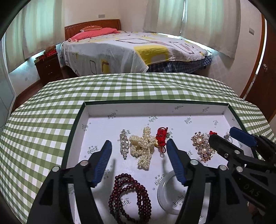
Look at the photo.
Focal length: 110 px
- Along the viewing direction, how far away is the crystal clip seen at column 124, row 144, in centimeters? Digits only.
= 15.6
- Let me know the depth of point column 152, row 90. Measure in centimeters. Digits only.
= 25.7
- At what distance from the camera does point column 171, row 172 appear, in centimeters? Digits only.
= 12.7
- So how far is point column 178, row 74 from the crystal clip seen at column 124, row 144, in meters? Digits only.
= 0.355
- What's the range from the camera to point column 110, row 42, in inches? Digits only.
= 18.7
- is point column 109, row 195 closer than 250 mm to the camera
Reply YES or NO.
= YES
